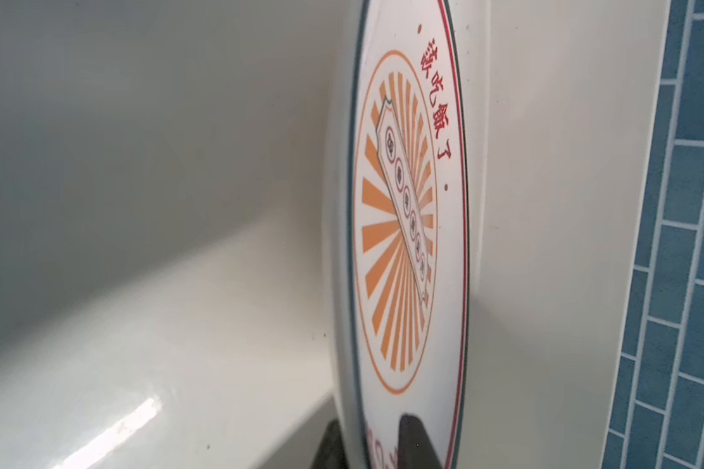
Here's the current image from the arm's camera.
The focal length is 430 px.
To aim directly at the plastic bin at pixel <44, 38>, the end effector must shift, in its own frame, up.
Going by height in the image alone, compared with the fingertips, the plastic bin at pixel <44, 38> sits higher.
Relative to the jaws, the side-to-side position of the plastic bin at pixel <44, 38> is 6.0 centimeters to the left.
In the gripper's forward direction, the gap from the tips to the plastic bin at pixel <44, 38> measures 2.2 centimeters.
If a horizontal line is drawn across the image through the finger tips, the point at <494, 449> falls below it.
